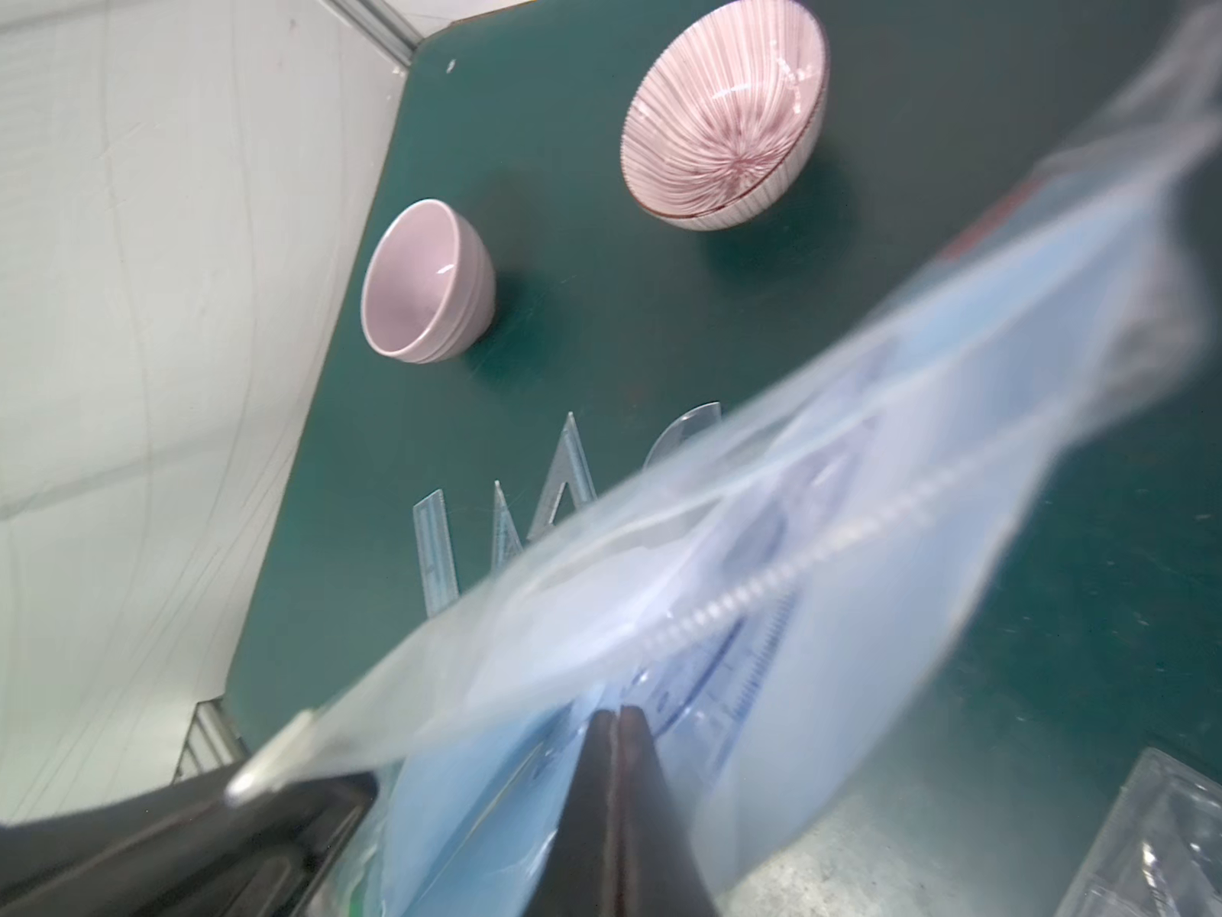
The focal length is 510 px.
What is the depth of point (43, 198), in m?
0.40
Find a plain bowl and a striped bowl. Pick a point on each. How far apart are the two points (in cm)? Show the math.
Plain bowl: at (407, 300), depth ≈ 42.7 cm
Striped bowl: at (723, 122), depth ≈ 30.6 cm
Difference across the image ≈ 24.5 cm
Depth difference = 42.7 - 30.6 = 12.1 cm
Distance = √(difference across the image² + depth difference²) = √(24.5² + 12.1²) = 27.3 cm
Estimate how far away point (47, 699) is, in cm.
47.5
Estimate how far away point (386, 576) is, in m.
0.44
